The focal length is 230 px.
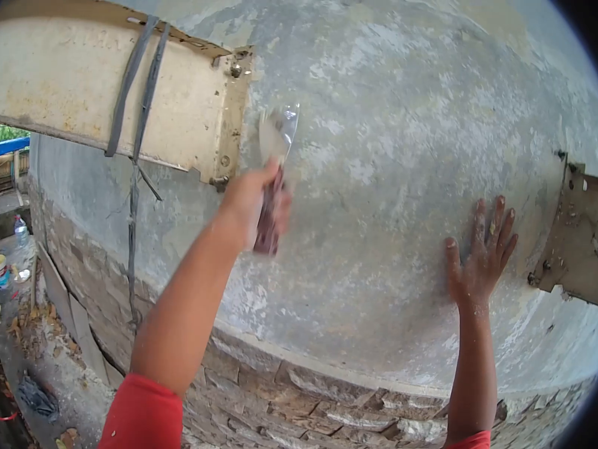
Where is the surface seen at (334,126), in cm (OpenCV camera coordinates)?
(5.1, -13.2, 29.1)

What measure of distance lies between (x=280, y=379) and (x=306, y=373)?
2.59 inches

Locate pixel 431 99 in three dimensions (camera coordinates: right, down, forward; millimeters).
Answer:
(184, -166, 239)

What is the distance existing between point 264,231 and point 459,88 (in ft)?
1.099

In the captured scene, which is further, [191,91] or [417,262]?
[417,262]

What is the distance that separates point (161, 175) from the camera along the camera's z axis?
1.312ft

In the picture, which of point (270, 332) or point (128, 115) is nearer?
point (128, 115)

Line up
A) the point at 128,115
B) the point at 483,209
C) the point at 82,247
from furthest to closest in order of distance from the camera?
the point at 82,247 → the point at 483,209 → the point at 128,115

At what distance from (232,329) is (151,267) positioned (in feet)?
0.862

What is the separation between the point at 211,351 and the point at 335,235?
39.8 cm

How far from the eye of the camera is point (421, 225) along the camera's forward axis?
0.943 ft

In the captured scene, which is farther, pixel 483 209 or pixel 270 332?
pixel 270 332

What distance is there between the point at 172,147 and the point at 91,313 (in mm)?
1176

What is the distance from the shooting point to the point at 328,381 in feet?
1.218

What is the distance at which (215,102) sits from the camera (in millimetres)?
306

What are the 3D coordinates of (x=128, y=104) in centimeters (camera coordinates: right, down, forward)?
(-18.1, -13.2, 17.3)

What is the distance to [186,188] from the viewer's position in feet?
1.274

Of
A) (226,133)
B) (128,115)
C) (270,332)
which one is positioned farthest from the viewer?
(270,332)

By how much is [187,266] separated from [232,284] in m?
0.203

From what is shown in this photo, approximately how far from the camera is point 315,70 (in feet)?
0.898

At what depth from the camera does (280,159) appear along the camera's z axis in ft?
0.916

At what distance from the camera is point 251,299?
0.402 metres

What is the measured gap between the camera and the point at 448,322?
0.996 feet
